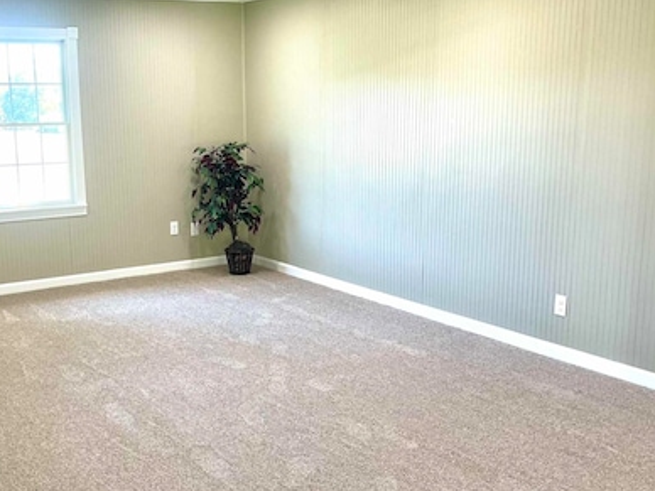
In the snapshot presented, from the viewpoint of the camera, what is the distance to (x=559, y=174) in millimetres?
4330

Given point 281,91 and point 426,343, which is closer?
point 426,343

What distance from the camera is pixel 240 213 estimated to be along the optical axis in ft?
21.3

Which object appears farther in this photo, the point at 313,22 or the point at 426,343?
the point at 313,22

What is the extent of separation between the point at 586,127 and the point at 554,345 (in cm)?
124

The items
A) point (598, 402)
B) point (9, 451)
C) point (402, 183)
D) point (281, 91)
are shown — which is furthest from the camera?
point (281, 91)

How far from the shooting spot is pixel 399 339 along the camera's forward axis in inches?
187

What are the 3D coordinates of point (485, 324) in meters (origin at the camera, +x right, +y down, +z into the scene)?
(0.99, 0.51, 4.88)

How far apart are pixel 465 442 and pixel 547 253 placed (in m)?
1.54

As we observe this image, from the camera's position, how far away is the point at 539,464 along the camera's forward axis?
313cm

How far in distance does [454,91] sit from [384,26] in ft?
2.65

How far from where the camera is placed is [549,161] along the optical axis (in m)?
4.38

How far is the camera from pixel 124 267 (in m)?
6.35

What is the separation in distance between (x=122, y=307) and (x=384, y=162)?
2.18m

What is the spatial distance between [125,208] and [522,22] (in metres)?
3.50

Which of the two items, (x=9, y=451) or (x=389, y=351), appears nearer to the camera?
(x=9, y=451)

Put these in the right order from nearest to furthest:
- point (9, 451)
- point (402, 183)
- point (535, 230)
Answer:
point (9, 451), point (535, 230), point (402, 183)

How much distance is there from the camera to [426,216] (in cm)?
520

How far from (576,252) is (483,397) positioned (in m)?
1.03

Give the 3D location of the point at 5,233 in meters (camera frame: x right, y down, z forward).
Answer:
(-2.55, -0.10, 5.73)

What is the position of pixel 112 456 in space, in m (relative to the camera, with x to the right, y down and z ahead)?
(-0.91, 0.89, 3.07)

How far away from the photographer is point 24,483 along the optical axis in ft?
9.27

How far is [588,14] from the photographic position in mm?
4094
